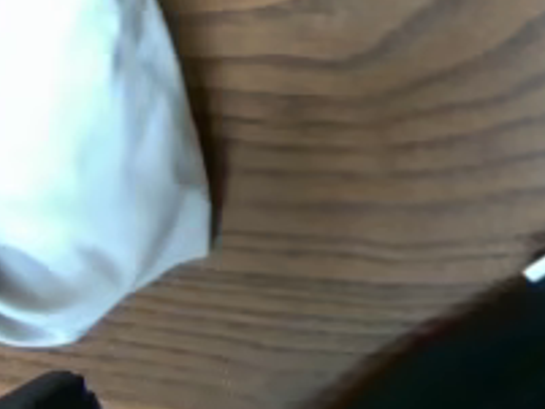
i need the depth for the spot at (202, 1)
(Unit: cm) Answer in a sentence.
The camera depth at the spot at (202, 1) is 23.8 cm.

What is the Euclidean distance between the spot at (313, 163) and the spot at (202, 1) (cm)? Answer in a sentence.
The segment joining the spot at (313, 163) and the spot at (202, 1) has a length of 5.2 cm.

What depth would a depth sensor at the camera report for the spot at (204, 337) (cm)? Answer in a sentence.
From the lens, the spot at (204, 337) is about 25.3 cm away.

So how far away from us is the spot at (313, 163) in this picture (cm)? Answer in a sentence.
Seen from the camera, the spot at (313, 163) lies at a depth of 23.4 cm.

